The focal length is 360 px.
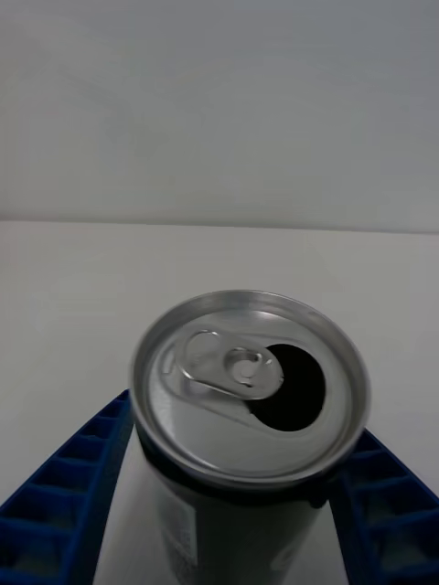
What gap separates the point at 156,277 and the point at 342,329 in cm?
13.9

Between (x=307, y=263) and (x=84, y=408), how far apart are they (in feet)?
0.65

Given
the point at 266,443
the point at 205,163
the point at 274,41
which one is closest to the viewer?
the point at 266,443

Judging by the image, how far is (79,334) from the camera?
22.8 cm

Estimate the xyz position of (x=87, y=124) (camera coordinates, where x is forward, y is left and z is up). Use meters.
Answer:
(0.290, 0.104, 0.139)

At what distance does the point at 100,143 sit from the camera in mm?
300

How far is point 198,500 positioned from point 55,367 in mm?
163

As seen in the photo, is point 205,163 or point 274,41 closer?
point 274,41

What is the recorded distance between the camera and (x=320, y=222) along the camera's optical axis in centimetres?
34.3

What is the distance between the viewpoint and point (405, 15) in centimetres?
24.3

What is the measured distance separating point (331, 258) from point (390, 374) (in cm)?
12.2

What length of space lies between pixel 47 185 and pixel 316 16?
253mm

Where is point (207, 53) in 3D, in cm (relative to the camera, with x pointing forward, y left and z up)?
(25.8, 0.6, 17.6)

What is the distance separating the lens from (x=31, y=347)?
0.714ft

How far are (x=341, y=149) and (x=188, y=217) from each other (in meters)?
0.15

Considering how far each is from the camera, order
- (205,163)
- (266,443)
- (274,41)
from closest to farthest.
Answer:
(266,443) < (274,41) < (205,163)

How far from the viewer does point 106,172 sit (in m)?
0.32

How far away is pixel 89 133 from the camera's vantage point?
295 mm

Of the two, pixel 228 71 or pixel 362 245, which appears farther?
pixel 362 245

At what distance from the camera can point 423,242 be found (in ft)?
1.07

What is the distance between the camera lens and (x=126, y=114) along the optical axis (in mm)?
285

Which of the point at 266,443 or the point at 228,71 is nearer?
the point at 266,443

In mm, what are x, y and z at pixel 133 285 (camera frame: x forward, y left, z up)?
(268, 61, 7)
